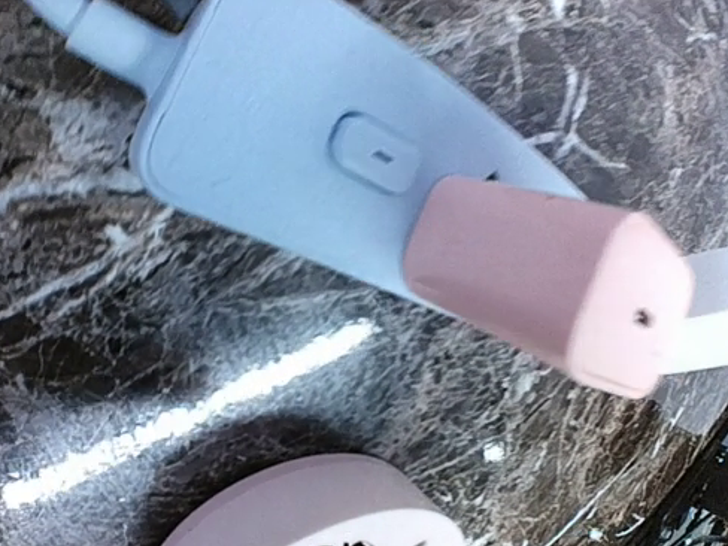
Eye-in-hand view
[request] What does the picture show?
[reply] A pink plug-like object sits at one end of a pale blue power strip on a dark marbled surface, with part of a rounded pale pink object below.
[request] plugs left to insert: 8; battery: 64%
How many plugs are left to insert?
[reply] 8 plugs
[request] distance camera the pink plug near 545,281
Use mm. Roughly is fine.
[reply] 73
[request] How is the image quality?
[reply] Slightly blurry, with a bright glare streak
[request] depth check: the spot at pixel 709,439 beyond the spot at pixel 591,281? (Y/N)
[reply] Y.
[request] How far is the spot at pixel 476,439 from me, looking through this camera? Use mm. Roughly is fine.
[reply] 177
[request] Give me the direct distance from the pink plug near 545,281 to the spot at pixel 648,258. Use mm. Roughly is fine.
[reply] 19
